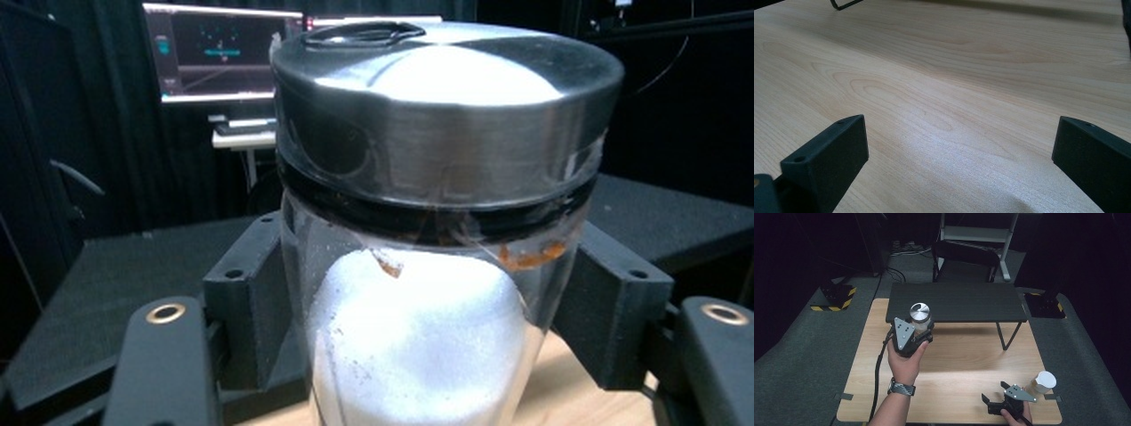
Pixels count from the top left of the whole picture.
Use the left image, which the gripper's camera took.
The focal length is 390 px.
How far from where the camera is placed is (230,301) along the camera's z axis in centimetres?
7.0

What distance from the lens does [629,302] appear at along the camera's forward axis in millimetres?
70

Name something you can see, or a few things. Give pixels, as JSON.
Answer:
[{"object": "brushed metal lid", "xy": [445, 107]}, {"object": "glass jar", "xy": [427, 346]}]
